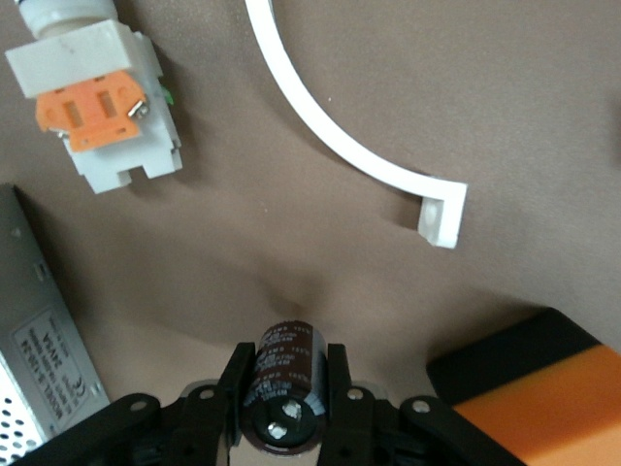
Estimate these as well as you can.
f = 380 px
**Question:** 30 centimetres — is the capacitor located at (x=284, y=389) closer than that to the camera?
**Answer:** Yes

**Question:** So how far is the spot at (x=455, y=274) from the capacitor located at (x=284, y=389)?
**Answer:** 9.2 centimetres

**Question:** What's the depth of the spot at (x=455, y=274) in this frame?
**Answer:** 16.8 centimetres

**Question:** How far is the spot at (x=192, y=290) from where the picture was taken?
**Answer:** 16.9 centimetres

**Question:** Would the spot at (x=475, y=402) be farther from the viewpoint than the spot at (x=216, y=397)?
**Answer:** Yes

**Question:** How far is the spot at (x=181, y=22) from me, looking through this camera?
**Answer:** 13.6 centimetres

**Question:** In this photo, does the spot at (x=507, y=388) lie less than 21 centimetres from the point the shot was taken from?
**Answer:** Yes

